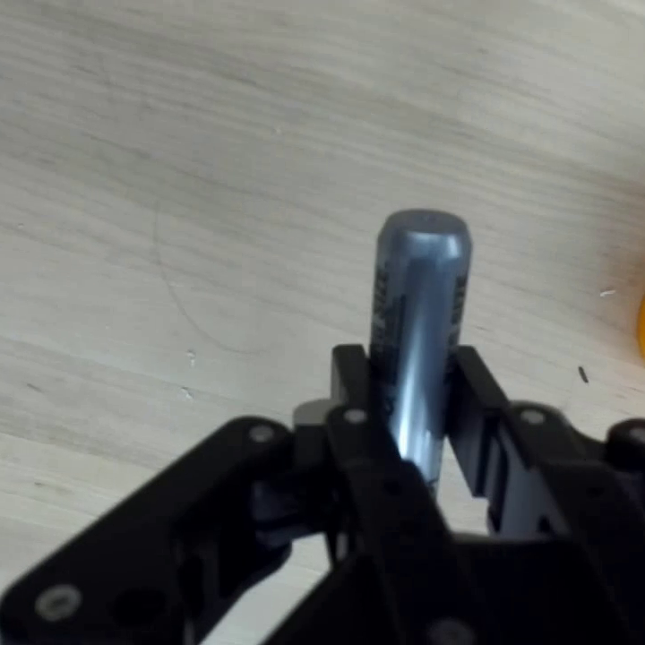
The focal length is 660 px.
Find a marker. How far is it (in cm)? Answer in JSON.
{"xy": [422, 240], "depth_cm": 14.2}
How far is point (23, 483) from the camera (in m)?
0.279
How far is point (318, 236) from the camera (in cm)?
24.0
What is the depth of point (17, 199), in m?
0.233
